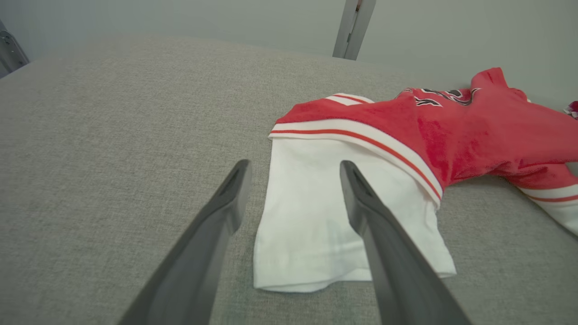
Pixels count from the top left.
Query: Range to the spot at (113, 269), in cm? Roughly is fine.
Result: 12
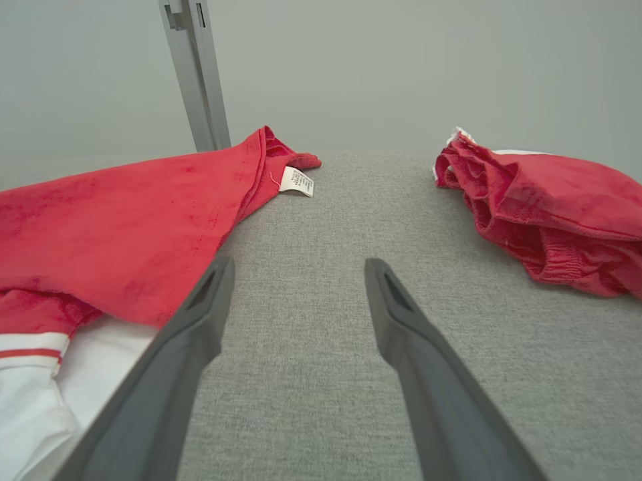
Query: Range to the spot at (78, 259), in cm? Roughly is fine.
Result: 17
